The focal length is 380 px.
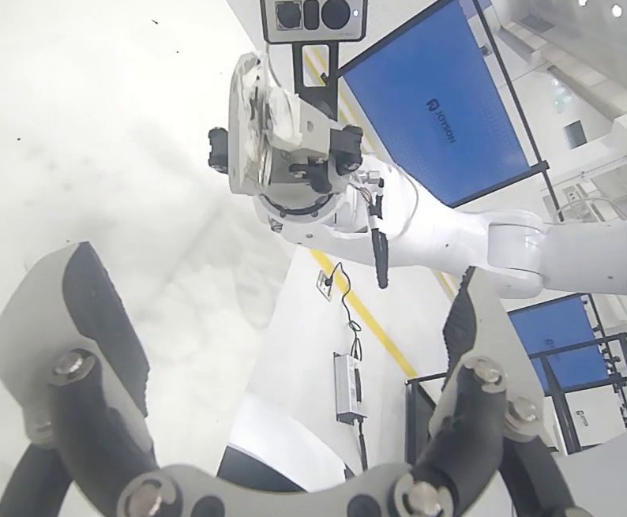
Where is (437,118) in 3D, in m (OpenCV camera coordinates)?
(0.943, -1.071, 2.891)

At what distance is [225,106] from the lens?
482 mm

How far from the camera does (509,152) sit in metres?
2.934

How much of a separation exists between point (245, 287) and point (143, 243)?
127mm

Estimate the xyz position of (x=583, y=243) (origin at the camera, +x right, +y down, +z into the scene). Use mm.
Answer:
(318, -17, 446)

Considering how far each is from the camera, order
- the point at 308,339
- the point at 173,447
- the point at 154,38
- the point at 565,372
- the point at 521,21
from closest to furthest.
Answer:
the point at 173,447 < the point at 154,38 < the point at 308,339 < the point at 565,372 < the point at 521,21

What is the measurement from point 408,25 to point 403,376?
2.312 meters

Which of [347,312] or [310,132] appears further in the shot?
[347,312]

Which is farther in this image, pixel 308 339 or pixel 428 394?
pixel 428 394

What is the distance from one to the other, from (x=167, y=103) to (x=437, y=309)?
3322 millimetres

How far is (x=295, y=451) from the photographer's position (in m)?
0.808

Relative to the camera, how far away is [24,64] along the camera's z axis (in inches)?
10.15

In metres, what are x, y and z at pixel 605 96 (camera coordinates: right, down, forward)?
(3.953, -2.187, 5.042)

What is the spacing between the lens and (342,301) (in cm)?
193.2

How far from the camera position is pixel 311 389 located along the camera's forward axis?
148.3cm

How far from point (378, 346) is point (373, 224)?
1919 millimetres

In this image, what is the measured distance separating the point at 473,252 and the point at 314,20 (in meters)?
0.324

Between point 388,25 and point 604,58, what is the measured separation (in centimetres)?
462.4

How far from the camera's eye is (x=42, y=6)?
28.6 centimetres

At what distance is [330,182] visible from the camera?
222 millimetres

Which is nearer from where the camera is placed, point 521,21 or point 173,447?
point 173,447

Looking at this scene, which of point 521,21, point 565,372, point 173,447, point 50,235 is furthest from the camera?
point 521,21

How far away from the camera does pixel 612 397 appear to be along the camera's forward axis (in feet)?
12.433
